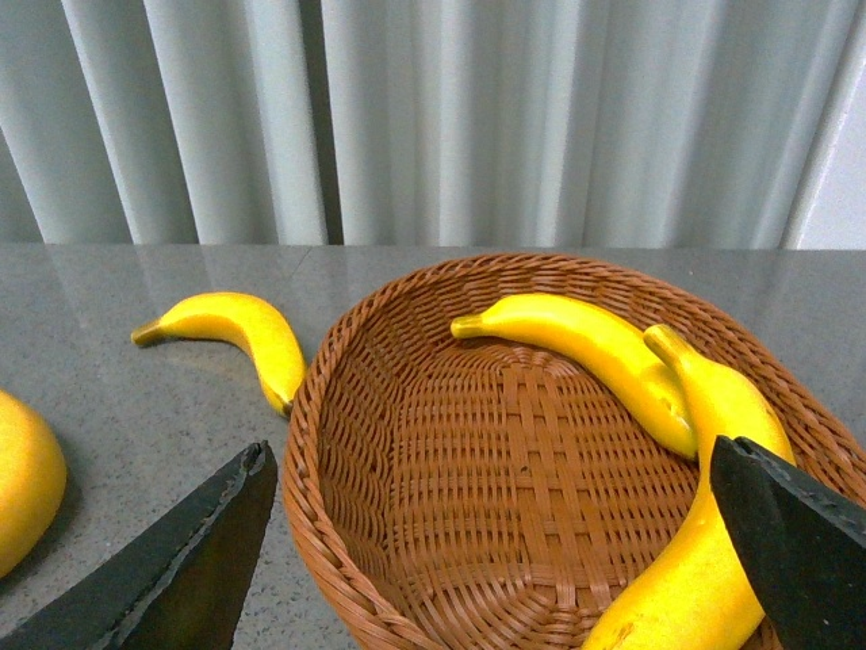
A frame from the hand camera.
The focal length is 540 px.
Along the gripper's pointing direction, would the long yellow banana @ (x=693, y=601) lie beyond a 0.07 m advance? No
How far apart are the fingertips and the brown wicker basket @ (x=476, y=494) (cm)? Approximately 19.2 cm
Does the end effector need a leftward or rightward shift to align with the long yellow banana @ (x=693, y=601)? Right
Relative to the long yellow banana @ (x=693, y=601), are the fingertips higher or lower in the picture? Higher
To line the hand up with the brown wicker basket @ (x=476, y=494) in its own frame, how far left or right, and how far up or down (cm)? Right: 1.4 cm; down: 14.5 cm
